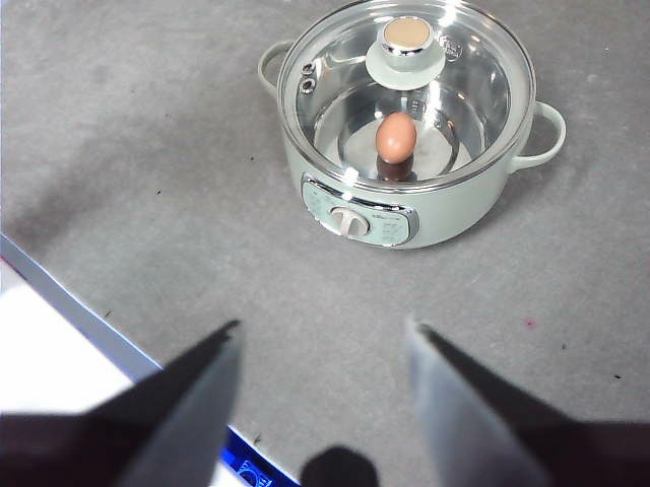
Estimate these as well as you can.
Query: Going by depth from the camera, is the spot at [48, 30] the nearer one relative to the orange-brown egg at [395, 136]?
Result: No.
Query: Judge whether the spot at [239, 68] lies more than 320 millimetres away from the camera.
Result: Yes.
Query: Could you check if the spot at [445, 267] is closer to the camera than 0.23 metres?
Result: No.
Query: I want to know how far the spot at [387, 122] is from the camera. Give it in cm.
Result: Around 47.6 centimetres.
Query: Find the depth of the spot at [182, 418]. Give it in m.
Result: Around 0.086 metres.
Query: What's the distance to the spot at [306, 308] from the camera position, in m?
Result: Around 0.491 metres.
